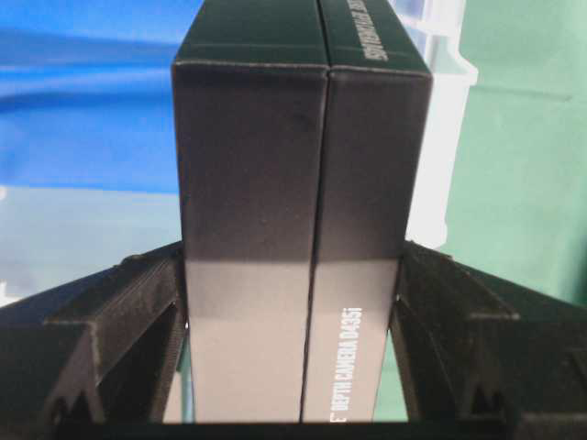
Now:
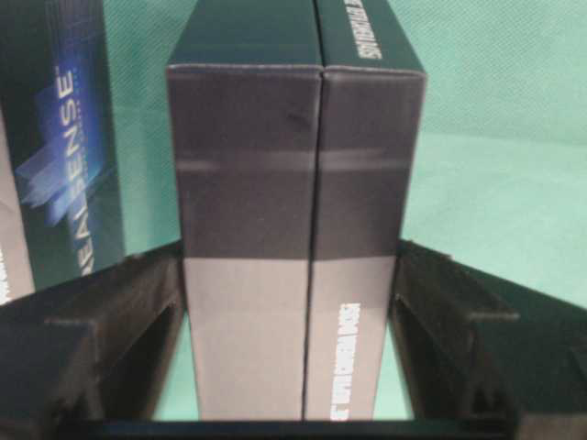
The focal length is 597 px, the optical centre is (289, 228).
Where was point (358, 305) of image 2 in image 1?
moved
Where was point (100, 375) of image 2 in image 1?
on the gripper
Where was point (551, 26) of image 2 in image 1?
hidden
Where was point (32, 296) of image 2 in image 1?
on the gripper
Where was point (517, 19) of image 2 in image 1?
hidden
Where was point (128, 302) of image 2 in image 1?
on the gripper
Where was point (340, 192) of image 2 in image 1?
moved
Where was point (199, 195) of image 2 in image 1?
moved
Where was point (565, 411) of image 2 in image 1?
on the gripper
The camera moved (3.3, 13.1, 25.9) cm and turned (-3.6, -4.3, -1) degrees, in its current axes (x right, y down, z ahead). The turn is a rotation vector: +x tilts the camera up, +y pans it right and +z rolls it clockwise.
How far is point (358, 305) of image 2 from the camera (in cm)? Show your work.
Match in image 1: it moved, so can't triangulate
Estimated depth ≈ 13.9 cm
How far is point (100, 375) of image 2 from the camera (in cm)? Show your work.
Match in image 1: it moves with the camera, so can't triangulate
Estimated depth ≈ 9.9 cm
